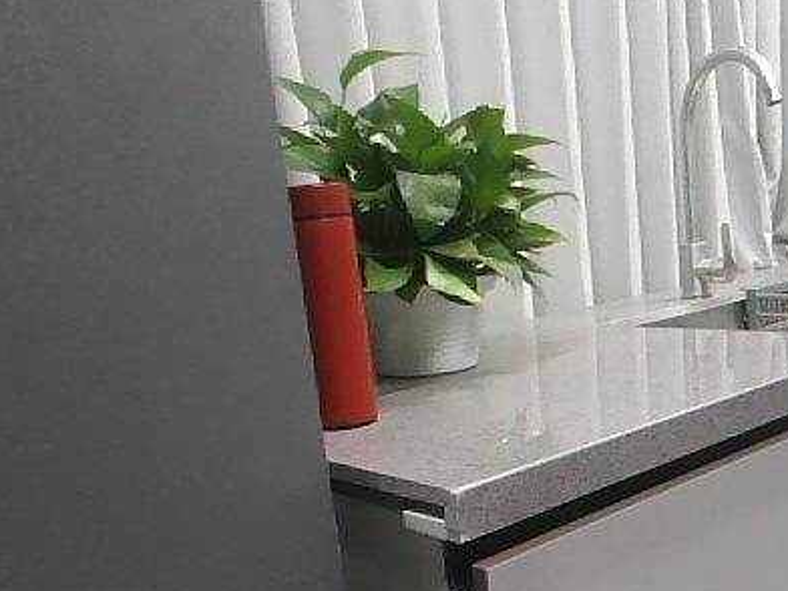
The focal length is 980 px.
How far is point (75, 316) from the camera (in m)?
0.552
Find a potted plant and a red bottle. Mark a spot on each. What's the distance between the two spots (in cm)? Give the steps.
Potted plant: pixel (423, 200), depth ≈ 102.9 cm
Red bottle: pixel (334, 302), depth ≈ 90.3 cm
Offset across the image ≈ 14.1 cm
Depth offset = 102.9 - 90.3 = 12.6 cm
Total distance = √(offset across the image² + depth offset²) = √(14.1² + 12.6²) = 18.9 cm
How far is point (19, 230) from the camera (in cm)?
52.4
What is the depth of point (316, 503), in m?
0.697
